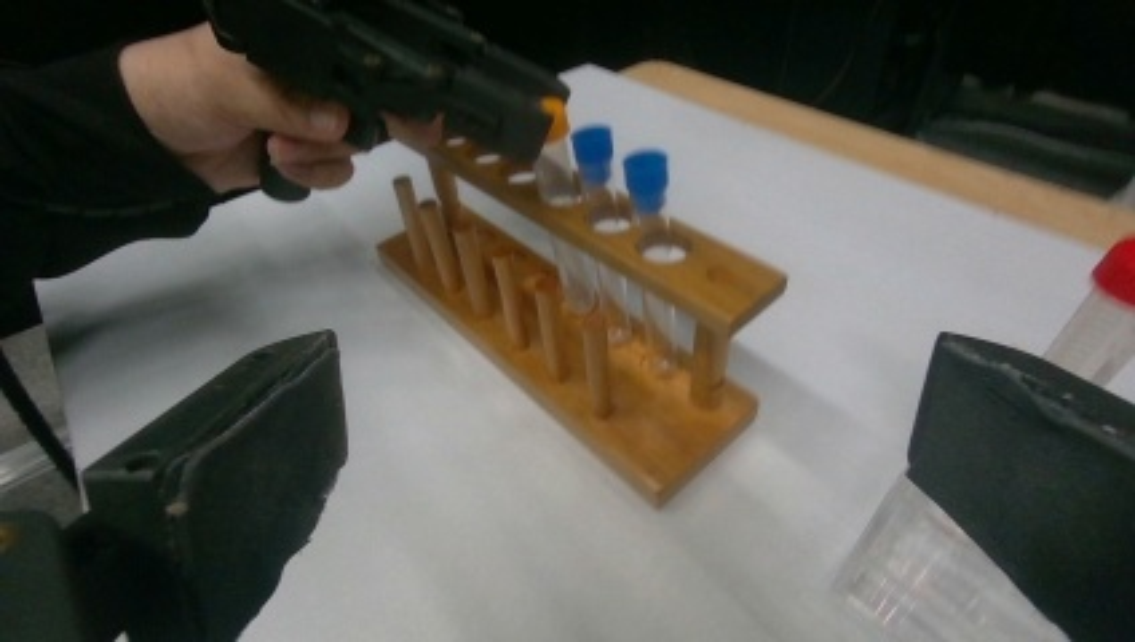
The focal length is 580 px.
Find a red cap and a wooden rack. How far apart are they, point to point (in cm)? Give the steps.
Red cap: pixel (1112, 274), depth ≈ 14.8 cm
Wooden rack: pixel (657, 421), depth ≈ 25.4 cm
Difference across the image ≈ 11.5 cm
Depth difference = 25.4 − 14.8 = 10.6 cm
Distance = √(difference across the image² + depth difference²) = √(11.5² + 10.6²) = 15.6 cm
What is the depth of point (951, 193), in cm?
42.6
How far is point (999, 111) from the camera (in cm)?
173.8
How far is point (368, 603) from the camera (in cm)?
22.1
